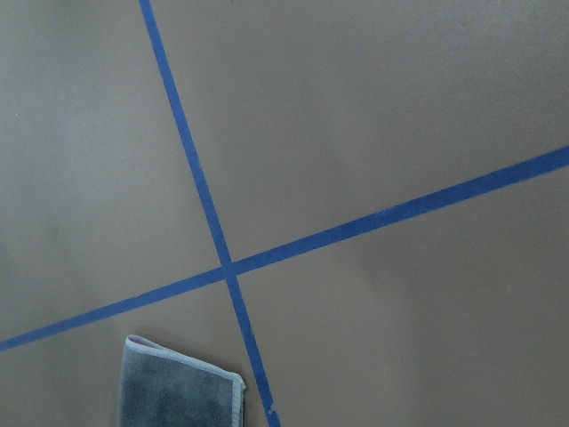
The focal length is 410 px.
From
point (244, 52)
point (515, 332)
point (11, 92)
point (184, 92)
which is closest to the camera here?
point (515, 332)

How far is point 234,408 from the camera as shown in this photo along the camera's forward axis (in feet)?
0.992

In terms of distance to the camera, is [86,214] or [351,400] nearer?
[351,400]

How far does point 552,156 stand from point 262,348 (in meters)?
0.222

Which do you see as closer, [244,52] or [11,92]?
[244,52]

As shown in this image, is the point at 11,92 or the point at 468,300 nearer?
the point at 468,300

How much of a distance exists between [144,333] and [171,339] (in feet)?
0.096

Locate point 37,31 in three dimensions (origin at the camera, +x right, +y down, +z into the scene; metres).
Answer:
(-0.240, -0.175, 0.397)

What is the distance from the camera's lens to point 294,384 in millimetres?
290

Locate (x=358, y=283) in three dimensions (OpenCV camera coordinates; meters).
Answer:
(0.049, 0.047, 0.269)

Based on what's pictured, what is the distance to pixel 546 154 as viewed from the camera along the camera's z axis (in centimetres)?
22.3

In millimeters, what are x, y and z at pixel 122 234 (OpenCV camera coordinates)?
(-142, 20, 358)

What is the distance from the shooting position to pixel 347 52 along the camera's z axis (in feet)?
0.879

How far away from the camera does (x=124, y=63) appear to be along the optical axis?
0.350m

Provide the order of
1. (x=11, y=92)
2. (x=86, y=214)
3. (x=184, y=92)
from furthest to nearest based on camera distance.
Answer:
(x=11, y=92), (x=86, y=214), (x=184, y=92)

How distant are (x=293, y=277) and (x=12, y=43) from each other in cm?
37.8

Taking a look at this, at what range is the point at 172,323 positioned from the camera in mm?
336

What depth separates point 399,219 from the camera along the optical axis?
0.843ft

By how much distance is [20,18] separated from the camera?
16.03 inches

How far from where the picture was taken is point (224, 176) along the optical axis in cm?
31.1

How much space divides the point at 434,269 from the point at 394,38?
0.145 meters

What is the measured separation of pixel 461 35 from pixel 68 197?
0.352 meters

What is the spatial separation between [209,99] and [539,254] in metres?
0.244
